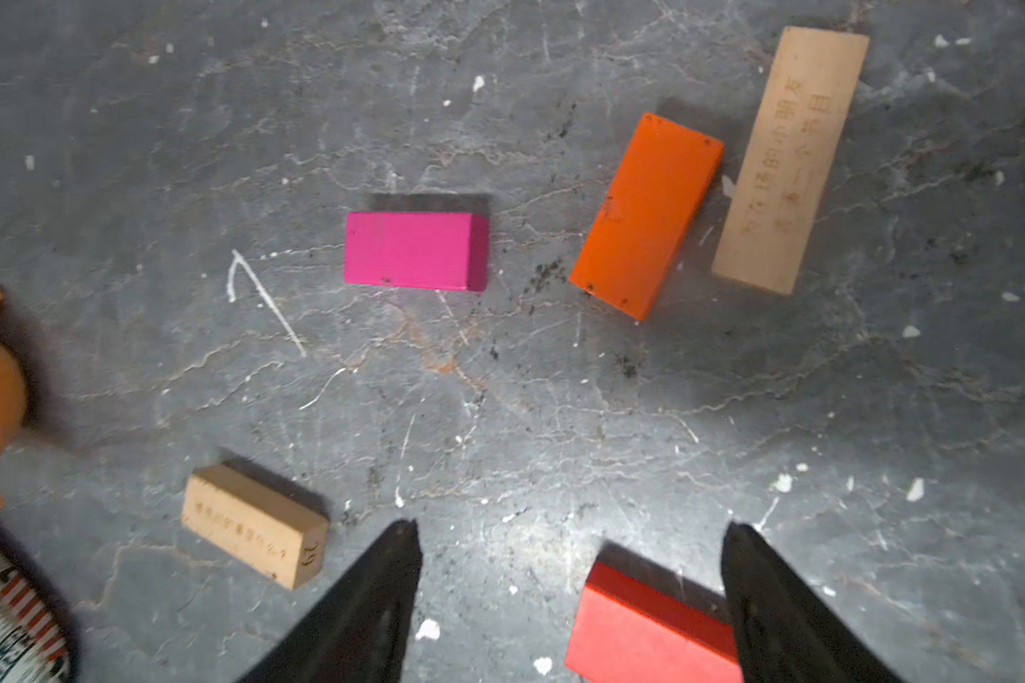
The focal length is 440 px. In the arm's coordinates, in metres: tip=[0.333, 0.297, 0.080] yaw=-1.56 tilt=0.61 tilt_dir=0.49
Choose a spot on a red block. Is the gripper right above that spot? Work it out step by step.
Red block: pixel (650, 626)
Where the gripper would land: (637, 455)
Offset right in the picture ≈ 0.006 m
Offset up in the picture ≈ -0.048 m
Picture right, in the arm's axes = (cos(yaw), sin(yaw)) = (cos(-1.56), sin(-1.56)) = (0.011, -1.000)
Picture up, in the arm's axes = (-sin(yaw), cos(yaw)) = (1.000, 0.011)
Move = offset right × picture right + offset up × picture up = 0.006 × (0.011, -1.000) + (-0.048) × (1.000, 0.011) = (-0.048, -0.007) m
Goal = tip + move = (0.333, 0.297) + (-0.048, -0.007) = (0.285, 0.290) m
Distance to move = √((-0.048)² + (-0.007)²) = 0.049 m
Lined up (within 0.02 m)? 0.049 ≥ 0.02, so no
